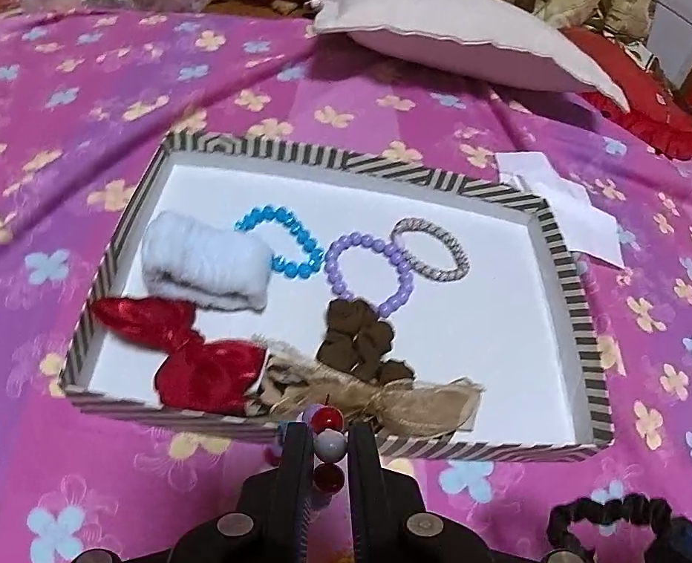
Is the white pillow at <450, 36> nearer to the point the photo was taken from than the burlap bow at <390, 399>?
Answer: No
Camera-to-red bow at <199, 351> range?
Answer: 9.6 inches
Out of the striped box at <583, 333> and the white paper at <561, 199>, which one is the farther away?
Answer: The white paper
